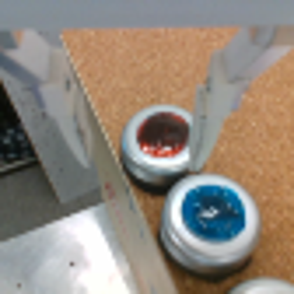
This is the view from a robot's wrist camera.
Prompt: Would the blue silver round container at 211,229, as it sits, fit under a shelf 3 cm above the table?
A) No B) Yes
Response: A

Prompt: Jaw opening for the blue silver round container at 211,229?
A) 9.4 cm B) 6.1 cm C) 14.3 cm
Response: B

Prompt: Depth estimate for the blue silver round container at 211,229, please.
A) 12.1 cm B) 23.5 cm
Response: B

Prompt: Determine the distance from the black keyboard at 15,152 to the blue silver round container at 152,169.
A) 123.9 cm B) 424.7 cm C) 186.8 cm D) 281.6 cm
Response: C

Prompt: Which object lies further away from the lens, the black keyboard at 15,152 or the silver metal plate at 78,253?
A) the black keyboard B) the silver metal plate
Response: A

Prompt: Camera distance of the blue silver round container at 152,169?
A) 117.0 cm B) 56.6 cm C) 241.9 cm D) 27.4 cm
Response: D

